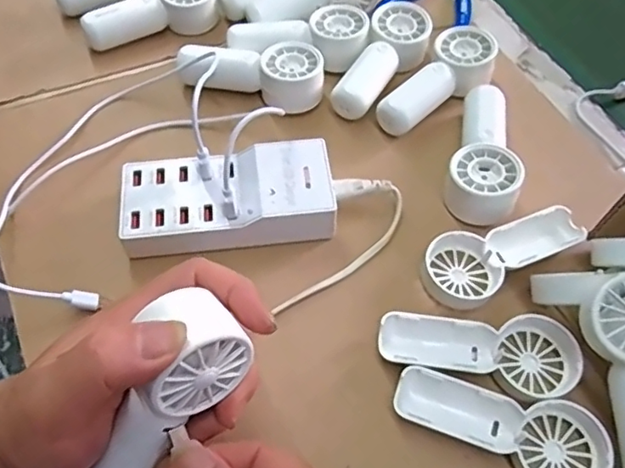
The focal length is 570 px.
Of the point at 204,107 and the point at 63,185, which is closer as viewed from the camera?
the point at 63,185

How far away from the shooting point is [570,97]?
456mm

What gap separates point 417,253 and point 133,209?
0.183m

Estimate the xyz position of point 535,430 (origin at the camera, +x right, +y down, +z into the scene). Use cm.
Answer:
(12.3, 10.9, 31.5)

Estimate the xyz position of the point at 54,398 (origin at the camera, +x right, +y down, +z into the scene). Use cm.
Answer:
(-9.5, 6.1, 21.1)

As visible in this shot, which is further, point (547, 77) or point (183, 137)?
point (547, 77)

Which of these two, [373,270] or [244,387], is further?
[373,270]

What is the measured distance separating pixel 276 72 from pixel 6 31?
0.239m

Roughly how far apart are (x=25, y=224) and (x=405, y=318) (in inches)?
9.88

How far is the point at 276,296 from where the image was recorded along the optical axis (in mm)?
348

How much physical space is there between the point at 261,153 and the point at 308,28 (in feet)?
0.429

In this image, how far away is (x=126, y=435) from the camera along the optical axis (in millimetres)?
248

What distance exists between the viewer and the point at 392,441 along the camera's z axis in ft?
1.031

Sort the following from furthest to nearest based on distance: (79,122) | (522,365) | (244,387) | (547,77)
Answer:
(547,77) > (79,122) > (522,365) > (244,387)

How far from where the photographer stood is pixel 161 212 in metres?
0.357

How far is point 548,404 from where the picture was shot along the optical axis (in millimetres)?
309

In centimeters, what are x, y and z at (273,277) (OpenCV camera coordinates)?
(-2.5, 2.7, 35.6)

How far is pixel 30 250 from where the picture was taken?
1.215 ft

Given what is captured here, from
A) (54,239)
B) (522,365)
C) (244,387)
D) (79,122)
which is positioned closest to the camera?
(244,387)

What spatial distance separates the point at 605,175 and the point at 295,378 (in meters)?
0.272

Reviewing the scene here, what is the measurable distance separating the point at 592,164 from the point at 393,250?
0.175 metres

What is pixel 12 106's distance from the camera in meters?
0.433

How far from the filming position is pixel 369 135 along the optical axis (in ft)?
1.406
